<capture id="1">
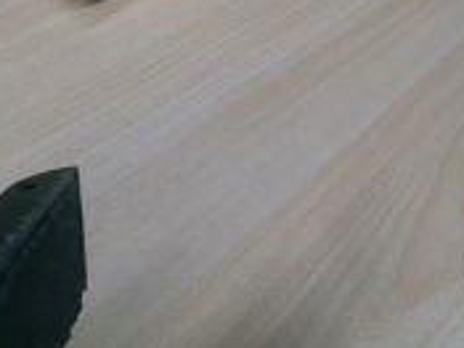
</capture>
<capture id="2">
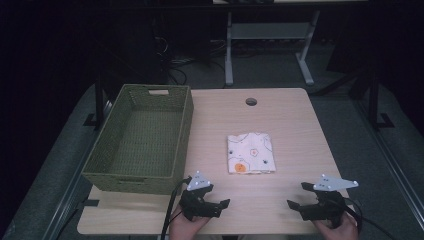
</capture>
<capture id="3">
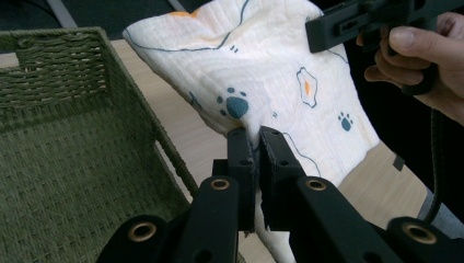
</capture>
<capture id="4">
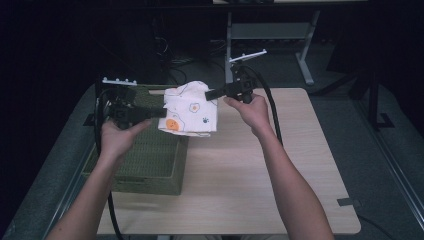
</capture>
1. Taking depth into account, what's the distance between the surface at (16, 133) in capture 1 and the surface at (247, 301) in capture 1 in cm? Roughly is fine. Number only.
7
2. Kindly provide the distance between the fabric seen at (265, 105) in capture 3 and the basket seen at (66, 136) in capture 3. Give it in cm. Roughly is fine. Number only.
29
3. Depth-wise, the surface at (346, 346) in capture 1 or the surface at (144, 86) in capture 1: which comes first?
surface at (346, 346) in capture 1
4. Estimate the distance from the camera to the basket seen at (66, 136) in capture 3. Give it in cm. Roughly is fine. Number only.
31
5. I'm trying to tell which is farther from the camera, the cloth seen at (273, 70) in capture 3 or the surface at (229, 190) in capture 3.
cloth seen at (273, 70) in capture 3
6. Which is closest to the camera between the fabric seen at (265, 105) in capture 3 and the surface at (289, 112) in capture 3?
fabric seen at (265, 105) in capture 3
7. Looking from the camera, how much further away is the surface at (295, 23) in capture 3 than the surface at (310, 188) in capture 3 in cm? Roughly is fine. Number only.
11
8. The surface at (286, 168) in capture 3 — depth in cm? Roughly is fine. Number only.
8
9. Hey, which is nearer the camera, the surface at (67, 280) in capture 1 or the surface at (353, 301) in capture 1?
surface at (67, 280) in capture 1
